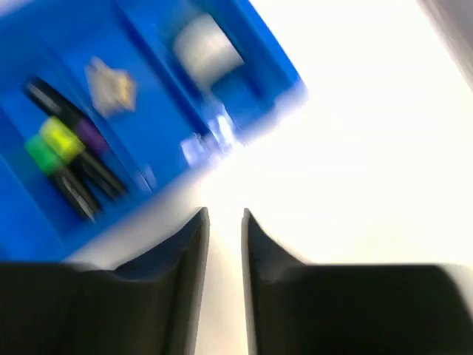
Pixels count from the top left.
The distance separating the blue tray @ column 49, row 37 from the fingertips is 288 mm.
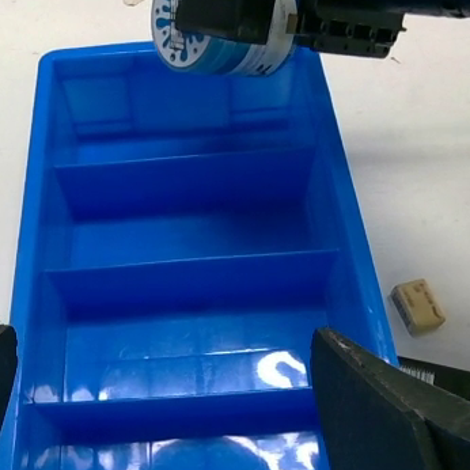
The distance separating the small tan eraser from the fingertips is 263 mm.
